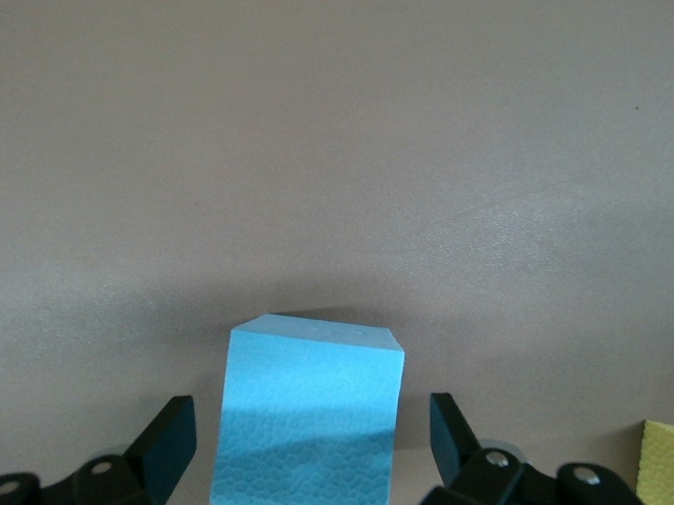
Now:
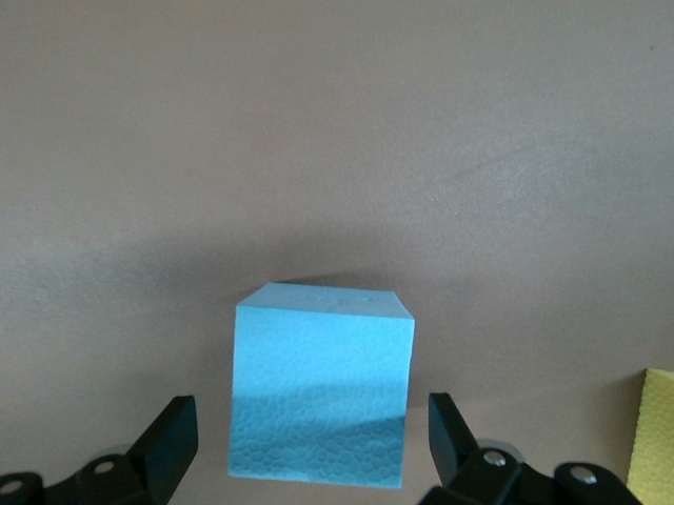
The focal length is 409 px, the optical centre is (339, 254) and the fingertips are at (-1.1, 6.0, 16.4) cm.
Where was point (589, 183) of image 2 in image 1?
[581, 230]
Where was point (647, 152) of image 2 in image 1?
[637, 203]
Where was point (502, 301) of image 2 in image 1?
[497, 343]
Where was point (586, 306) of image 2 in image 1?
[581, 352]
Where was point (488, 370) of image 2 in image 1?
[481, 413]
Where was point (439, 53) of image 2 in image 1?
[438, 104]
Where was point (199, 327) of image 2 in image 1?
[194, 354]
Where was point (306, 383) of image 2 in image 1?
[294, 410]
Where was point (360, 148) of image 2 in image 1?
[361, 188]
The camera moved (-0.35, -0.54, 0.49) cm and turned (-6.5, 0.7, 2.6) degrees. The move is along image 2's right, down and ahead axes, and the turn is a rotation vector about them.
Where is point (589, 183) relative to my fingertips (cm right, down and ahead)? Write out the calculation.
Match in image 1: (581, 230)
Lens distortion: small
Corrected for the turn = (581, 230) rotated by (6.5, -0.7, -2.6) degrees = (575, 172)
Parallax in x = 575 − 589 = -14 px
Pixels from centre = 575 − 339 = 236 px
Depth = (focal length × move right − pixels from centre × move ahead) ÷ parallax = (409 × (-0.35) − 236 × 0.49) ÷ (-14) = (-143.15 − 115.64) ÷ (-14) = -258.79 ÷ (-14) = 18.5 cm
Right of the camera = (x − centre x) × depth ÷ focal length = (589 − 339) × 18.5 ÷ 409 = 11.3 cm
Down from the camera = (y − centre y) × depth ÷ focal length = (183 − 254) × 18.5 ÷ 409 = -3.2 cm
From the fingertips = (right, down, depth) − fingertips = (11.3, -3.2, 18.5) − (-1.1, 6.0, 16.4) = (12.4, -9.2, 2.1) cm
Between the fingers? no
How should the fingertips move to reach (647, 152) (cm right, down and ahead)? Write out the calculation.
Match in image 1: (637, 203)
Lens distortion: small
Corrected for the turn = (637, 203) rotated by (6.5, -0.7, -2.6) degrees = (632, 142)
Parallax in x = 632 − 647 = -15 px
Pixels from centre = 632 − 339 = 293 px
Depth = (focal length × move right − pixels from centre × move ahead) ÷ parallax = (409 × (-0.35) − 293 × 0.49) ÷ (-15) = (-143.15 − 143.57) ÷ (-15) = -286.72 ÷ (-15) = 19.1 cm
Right of the camera ≈ 14.6 cm
Down from the camera ≈ -4.8 cm
From the fingertips = (right, down, depth) − fingertips = (14.6, -4.8, 19.1) − (-1.1, 6.0, 16.4) = (15.7, -10.8, 2.7) cm
Between the fingers? no
